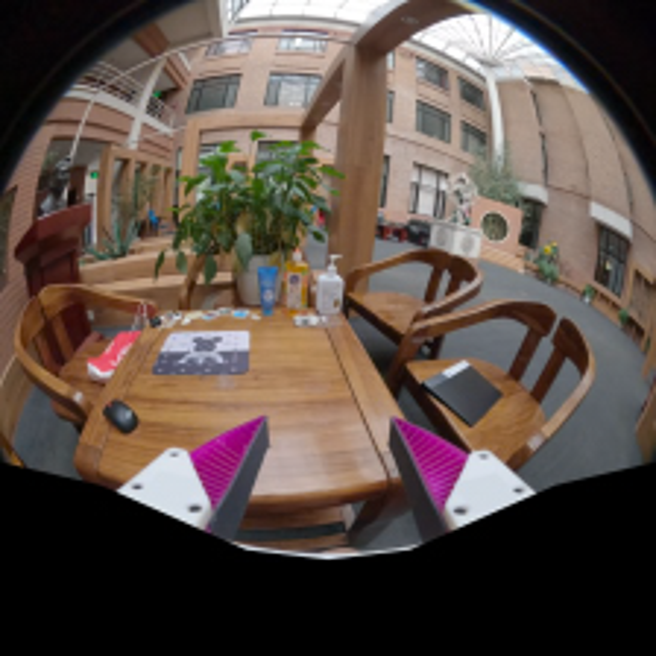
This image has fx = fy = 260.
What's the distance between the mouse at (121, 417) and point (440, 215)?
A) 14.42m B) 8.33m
B

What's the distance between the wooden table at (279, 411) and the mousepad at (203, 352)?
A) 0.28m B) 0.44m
A

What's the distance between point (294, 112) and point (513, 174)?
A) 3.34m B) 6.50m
B

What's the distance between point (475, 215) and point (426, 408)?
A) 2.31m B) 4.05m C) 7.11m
C

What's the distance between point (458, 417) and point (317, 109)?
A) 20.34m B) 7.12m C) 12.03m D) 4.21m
D

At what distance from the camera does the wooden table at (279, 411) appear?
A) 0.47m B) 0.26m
A

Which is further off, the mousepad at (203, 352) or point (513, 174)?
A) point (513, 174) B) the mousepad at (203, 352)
A

